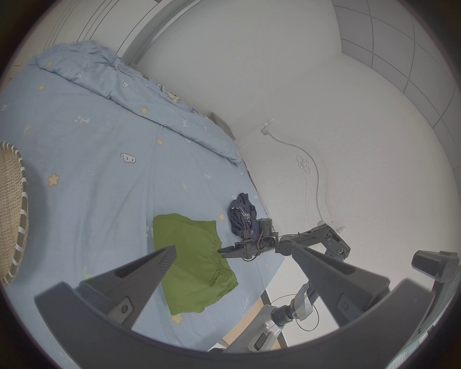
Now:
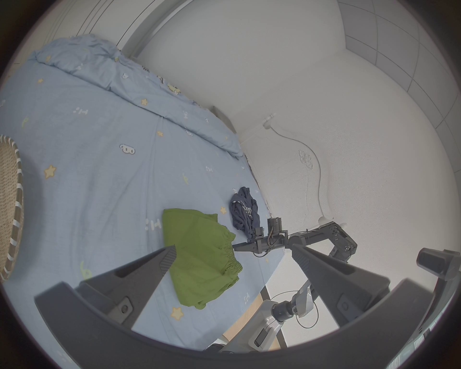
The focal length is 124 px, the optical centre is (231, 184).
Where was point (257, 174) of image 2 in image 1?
[255, 179]
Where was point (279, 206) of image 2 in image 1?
[278, 212]
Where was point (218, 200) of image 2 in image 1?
[217, 207]
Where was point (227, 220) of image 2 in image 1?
[225, 227]
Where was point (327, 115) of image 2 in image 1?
[324, 119]
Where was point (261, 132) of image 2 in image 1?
[259, 138]
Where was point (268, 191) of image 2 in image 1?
[267, 196]
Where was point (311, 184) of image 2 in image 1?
[309, 188]
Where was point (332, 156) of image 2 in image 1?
[329, 160]
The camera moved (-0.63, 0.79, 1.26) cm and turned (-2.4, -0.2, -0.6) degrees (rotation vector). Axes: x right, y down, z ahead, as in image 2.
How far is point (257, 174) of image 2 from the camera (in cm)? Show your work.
Match in image 1: (255, 179)
Lens distortion: small
Corrected for the turn = (255, 179) rotated by (2.4, 0.2, 0.6) degrees = (256, 174)
Parallax in x = 256 - 257 = -1 px, too small to triangulate
Estimated depth ≈ 133.3 cm
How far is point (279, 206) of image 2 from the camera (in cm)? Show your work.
Match in image 1: (278, 212)
Lens distortion: small
Corrected for the turn = (278, 212) rotated by (2.4, 0.2, 0.6) degrees = (278, 207)
Parallax in x = 278 - 279 = -1 px, too small to triangulate
Estimated depth ≈ 114.8 cm
